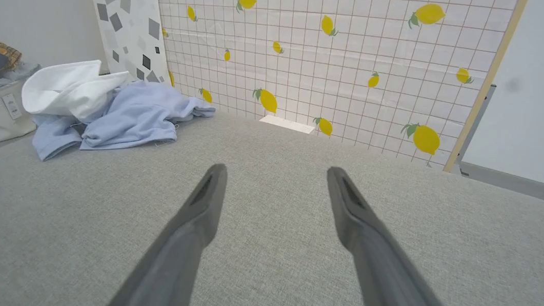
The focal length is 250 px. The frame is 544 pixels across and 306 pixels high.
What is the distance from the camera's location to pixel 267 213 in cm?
26.3

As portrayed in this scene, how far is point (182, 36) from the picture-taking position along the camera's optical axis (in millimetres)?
1101

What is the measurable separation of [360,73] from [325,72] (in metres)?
0.114

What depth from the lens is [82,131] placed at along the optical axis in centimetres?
38.2

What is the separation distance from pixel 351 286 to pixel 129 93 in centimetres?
41.0

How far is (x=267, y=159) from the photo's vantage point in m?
0.355

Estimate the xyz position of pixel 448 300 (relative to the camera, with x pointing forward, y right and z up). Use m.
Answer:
(0.193, 0.136, -0.114)

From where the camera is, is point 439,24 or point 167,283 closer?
point 167,283

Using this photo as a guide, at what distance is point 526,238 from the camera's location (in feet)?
0.848

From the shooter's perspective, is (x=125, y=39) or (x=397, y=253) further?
(x=125, y=39)

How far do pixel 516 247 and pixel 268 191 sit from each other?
10.02 inches

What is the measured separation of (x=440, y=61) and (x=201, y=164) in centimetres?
73.0

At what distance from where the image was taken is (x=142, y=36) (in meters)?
1.223

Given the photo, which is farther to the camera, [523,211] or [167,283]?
[523,211]

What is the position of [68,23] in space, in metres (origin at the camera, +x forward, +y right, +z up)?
(1.285, -1.095, 0.696)

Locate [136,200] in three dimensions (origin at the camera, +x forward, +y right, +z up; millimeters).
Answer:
(275, -149, -52)

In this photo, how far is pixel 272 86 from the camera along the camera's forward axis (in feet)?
3.284

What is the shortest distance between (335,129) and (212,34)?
0.634 metres

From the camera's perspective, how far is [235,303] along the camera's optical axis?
18.8 cm

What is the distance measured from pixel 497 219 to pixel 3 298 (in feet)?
1.583

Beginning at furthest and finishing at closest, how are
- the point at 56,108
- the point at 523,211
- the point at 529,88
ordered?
the point at 529,88
the point at 56,108
the point at 523,211

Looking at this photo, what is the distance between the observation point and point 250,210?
0.872 feet

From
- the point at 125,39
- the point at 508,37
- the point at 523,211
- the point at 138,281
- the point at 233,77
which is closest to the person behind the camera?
the point at 138,281
